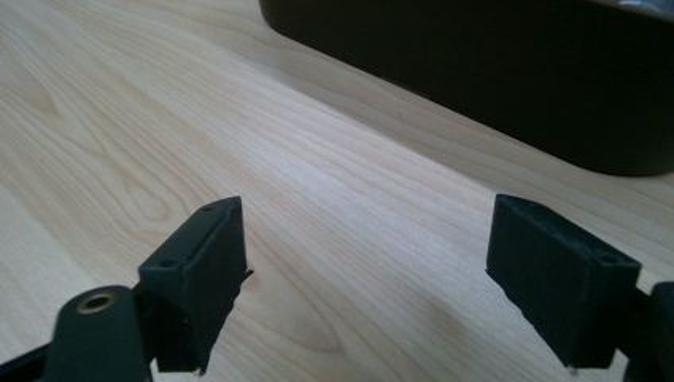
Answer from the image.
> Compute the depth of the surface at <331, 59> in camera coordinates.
0.196 meters
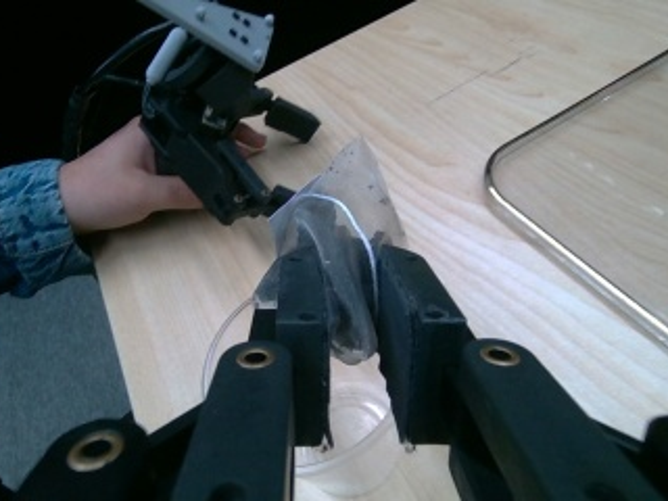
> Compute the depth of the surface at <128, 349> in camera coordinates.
0.277 meters
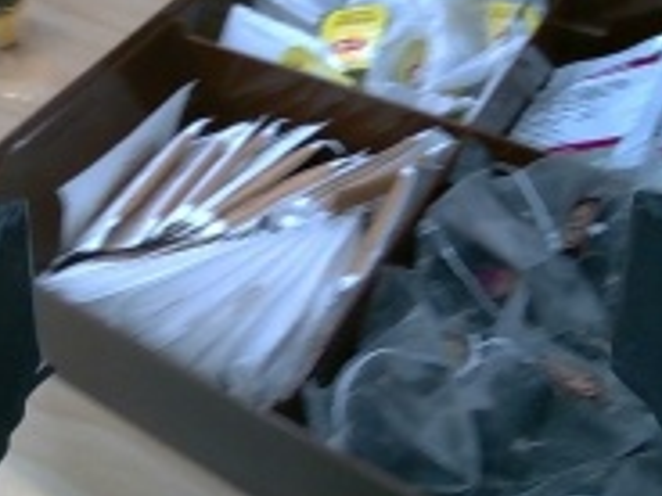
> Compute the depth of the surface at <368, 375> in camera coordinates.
0.202 meters
